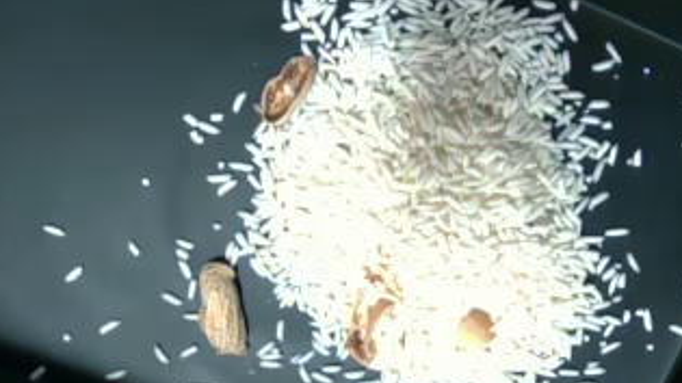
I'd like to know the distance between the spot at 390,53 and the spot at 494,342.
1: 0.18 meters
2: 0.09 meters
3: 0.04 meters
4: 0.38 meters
2
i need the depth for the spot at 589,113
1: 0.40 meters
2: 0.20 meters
2
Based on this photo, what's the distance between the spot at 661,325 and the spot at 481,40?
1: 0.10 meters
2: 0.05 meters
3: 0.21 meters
1
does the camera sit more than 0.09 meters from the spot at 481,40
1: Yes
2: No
1
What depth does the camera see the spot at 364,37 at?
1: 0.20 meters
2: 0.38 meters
1
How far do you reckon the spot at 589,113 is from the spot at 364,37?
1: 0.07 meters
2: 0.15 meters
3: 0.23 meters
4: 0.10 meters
1
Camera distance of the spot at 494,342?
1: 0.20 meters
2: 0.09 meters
1
